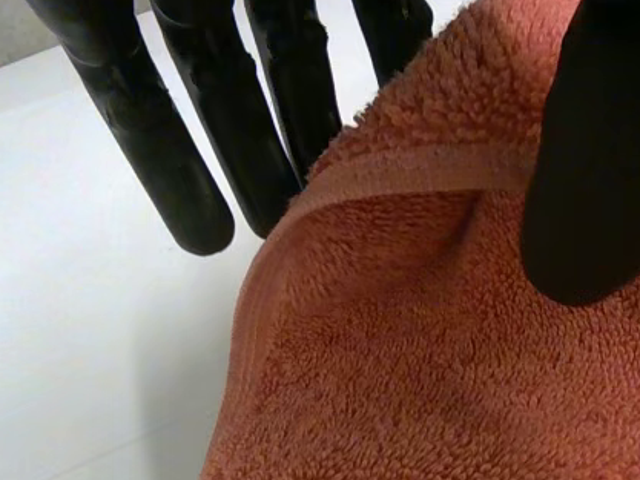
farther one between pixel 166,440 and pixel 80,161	Pixel 80,161.
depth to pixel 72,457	221 mm.
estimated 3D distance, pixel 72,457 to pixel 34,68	467 mm.
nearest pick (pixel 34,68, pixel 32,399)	Pixel 32,399.
